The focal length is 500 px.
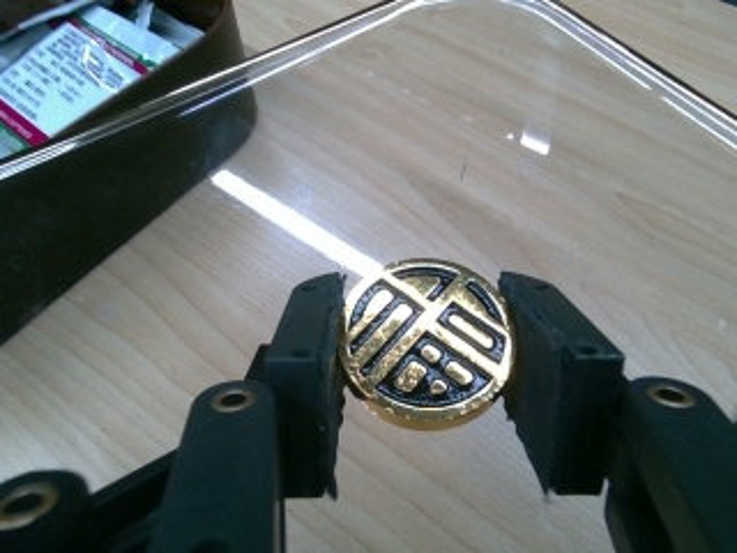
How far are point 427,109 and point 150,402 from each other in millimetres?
195

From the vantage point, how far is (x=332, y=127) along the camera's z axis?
0.857ft

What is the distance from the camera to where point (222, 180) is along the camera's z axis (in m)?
0.24

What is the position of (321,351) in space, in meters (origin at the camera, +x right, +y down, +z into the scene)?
(-0.007, 0.011, 0.075)

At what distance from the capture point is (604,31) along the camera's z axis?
0.30m

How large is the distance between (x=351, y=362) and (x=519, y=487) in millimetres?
118

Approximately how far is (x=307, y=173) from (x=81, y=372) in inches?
5.11

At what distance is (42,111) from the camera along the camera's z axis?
0.20 m

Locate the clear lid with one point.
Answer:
[581, 173]

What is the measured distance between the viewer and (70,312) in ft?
0.68

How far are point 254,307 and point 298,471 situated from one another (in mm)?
141

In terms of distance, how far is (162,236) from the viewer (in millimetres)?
227

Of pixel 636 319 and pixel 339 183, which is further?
pixel 339 183

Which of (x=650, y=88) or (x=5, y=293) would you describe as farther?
(x=650, y=88)

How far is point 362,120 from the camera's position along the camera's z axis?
26.4 centimetres

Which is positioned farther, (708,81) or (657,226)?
(708,81)

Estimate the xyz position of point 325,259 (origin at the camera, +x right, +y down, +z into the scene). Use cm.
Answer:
(-1.9, -0.8, 22.1)

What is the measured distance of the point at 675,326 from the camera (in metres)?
0.20
